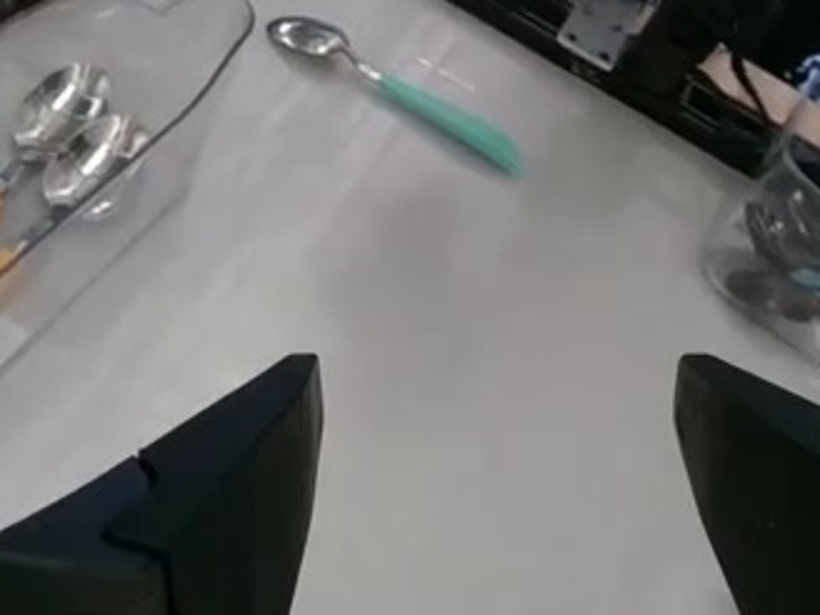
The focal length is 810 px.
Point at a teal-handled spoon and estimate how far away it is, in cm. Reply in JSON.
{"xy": [303, 33], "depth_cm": 56.5}
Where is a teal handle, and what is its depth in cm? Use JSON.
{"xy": [413, 101], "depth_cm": 56.1}
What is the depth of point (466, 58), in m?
0.62
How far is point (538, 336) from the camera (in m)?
0.47
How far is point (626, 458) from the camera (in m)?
0.44
